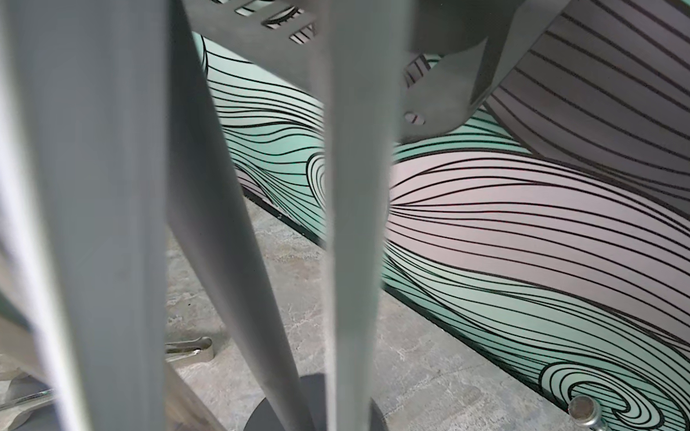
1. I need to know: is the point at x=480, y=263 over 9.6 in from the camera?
yes
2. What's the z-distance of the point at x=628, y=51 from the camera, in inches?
8.2 in
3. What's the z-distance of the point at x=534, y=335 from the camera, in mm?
371 mm
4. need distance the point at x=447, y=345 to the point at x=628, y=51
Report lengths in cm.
30.2 cm
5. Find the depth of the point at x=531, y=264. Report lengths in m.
0.327 m
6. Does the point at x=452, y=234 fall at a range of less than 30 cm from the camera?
no
